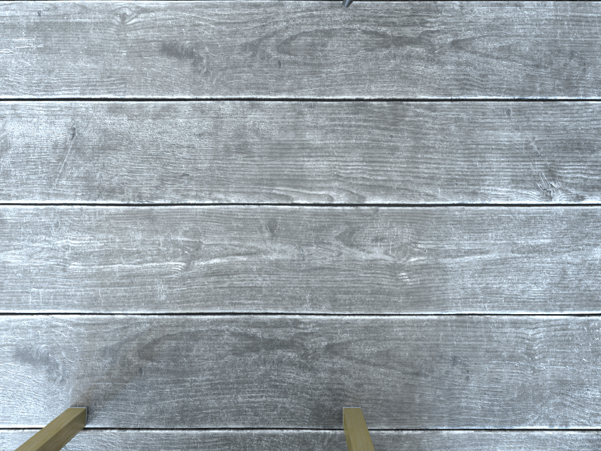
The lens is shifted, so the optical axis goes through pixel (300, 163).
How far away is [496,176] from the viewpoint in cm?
84

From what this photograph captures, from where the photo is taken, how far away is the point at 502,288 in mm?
821

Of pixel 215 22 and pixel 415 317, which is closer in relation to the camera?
pixel 415 317

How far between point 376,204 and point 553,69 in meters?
0.37

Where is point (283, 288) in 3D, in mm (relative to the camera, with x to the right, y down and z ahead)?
(-28, 198, 822)

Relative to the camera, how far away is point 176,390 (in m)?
0.80

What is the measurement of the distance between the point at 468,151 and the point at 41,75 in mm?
720

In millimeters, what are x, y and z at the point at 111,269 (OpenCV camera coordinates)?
(-302, 168, 825)

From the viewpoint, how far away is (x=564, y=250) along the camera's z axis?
828 mm

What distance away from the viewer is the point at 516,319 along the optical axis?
82 cm

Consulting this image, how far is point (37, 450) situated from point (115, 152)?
43 centimetres

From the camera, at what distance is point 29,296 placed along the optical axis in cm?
82

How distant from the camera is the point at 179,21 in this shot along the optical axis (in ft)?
2.87

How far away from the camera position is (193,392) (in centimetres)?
80

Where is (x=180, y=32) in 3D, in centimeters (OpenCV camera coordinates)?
(-20, -22, 87)

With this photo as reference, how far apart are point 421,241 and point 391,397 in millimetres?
246

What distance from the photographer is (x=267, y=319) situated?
32.1 inches

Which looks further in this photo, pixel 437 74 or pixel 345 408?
pixel 437 74

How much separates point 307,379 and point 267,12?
601mm

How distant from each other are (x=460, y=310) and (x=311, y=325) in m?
0.24

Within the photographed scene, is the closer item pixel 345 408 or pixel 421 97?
pixel 345 408
